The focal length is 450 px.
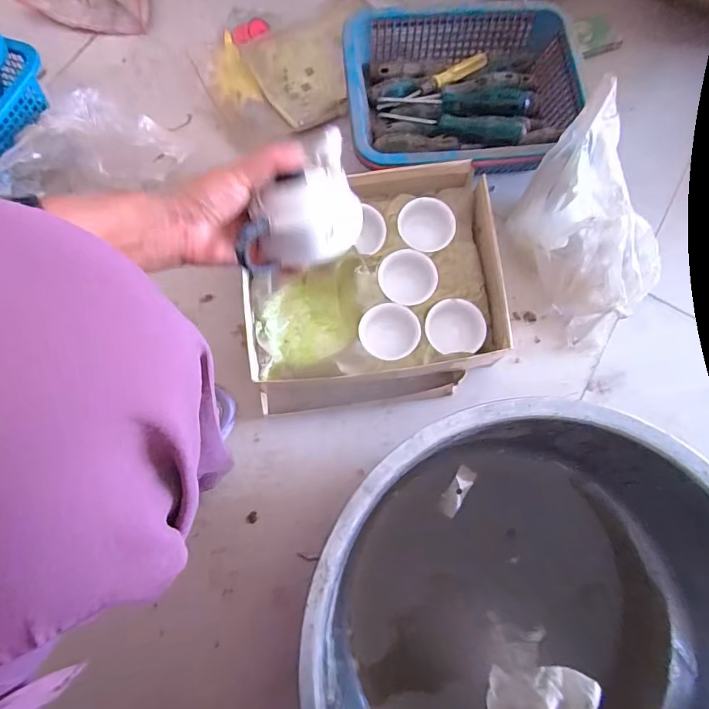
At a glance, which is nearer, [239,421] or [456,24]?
[239,421]

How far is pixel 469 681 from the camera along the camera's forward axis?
1.854 feet

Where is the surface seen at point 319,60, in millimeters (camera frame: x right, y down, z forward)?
(-48, -406, 617)

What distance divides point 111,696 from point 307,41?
0.80 metres

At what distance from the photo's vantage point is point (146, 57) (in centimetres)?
60.2

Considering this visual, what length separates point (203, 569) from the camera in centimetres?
46.8

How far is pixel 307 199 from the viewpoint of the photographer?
35.4 cm

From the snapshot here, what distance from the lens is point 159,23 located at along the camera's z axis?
24.34 inches

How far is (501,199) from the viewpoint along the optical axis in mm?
603

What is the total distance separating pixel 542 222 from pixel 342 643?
0.49 m

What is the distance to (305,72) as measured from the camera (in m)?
0.61

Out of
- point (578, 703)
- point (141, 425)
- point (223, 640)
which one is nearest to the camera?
point (141, 425)

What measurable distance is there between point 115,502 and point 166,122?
0.59 m

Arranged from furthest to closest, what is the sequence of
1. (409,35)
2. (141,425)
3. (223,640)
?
1. (409,35)
2. (223,640)
3. (141,425)

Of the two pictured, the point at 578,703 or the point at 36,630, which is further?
the point at 578,703

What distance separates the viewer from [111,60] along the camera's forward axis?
1.984 ft

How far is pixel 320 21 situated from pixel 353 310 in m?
0.44

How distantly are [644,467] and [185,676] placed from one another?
0.49m

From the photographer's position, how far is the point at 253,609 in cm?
46.0

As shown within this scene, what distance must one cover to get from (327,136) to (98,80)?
0.43 meters

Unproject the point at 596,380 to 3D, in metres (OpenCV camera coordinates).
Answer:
(0.291, 0.031, 0.538)

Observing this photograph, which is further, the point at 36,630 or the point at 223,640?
the point at 223,640

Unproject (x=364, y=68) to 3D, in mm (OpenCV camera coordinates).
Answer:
(13, -380, 595)
